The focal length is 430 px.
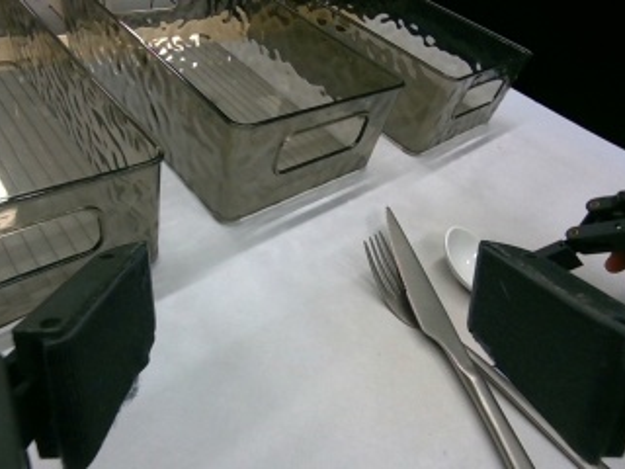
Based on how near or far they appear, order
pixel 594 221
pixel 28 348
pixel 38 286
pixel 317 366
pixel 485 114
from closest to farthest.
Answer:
pixel 28 348, pixel 38 286, pixel 317 366, pixel 594 221, pixel 485 114

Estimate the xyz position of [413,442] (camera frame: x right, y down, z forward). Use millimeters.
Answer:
(49, 102, 210)

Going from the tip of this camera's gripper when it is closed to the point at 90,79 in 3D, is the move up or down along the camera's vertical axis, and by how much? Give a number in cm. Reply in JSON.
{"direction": "up", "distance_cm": 9.5}

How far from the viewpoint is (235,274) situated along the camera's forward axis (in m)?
0.252

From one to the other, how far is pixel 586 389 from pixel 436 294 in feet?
0.650

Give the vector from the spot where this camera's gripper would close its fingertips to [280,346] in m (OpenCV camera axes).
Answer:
(-0.018, 0.053, 0.113)

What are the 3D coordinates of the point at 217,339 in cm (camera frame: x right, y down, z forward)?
(-5.0, 5.5, 22.0)

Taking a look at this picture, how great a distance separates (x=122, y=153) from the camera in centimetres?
23.2

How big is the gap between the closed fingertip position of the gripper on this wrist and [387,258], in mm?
185

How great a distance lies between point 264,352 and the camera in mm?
222

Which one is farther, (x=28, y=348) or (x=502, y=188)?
(x=502, y=188)

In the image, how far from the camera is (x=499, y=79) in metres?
0.413

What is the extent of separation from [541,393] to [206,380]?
0.160m

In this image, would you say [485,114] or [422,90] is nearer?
[422,90]

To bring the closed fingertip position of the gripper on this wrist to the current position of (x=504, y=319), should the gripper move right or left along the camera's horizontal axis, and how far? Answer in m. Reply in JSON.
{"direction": "right", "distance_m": 0.039}

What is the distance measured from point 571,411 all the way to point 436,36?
0.495 metres

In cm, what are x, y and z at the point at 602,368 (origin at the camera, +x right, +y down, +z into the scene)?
(4.5, 2.1, 6.9)

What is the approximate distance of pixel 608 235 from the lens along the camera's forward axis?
10.41 inches

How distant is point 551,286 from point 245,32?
16.51 inches

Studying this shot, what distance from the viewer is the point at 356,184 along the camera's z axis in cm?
34.2

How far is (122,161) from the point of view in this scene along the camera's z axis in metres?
0.236

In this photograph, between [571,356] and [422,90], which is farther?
[422,90]

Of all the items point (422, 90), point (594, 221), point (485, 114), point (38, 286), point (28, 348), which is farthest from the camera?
point (485, 114)

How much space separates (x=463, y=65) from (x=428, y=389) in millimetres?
381

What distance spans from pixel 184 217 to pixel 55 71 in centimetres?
13.0

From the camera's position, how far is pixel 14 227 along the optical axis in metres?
0.160

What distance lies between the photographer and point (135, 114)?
1.016 feet
